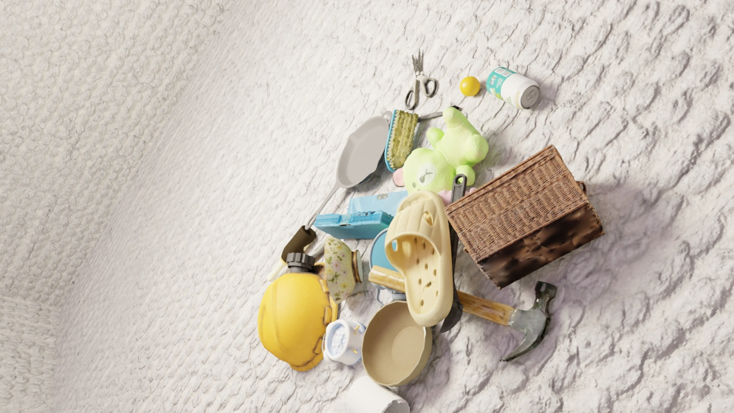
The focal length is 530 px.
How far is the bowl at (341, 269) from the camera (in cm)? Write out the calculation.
Edges: (336, 238), (336, 303)
True span ≈ 13.9 cm
Span in the image = 303 - 238 = 65 px
Distance = focal length × true span / span in the image = 530 × 13.9 / 65 = 113.3 cm
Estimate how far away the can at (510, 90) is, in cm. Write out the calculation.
Edges: (488, 76), (538, 101)
True span ≈ 10.2 cm
Span in the image = √((538 - 488)² + (101 - 76)²) = 56 px
Distance = focal length × true span / span in the image = 530 × 10.2 / 56 = 96.5 cm
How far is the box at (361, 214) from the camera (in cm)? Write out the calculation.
Edges: (314, 225), (407, 192)
True span ≈ 21.4 cm
Span in the image = √((407 - 314)² + (225 - 192)²) = 99 px
Distance = focal length × true span / span in the image = 530 × 21.4 / 99 = 114.6 cm
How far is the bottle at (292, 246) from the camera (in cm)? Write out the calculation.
Edges: (311, 228), (269, 281)
True span ≈ 17.3 cm
Span in the image = √((311 - 269)² + (281 - 228)²) = 68 px
Distance = focal length × true span / span in the image = 530 × 17.3 / 68 = 134.8 cm
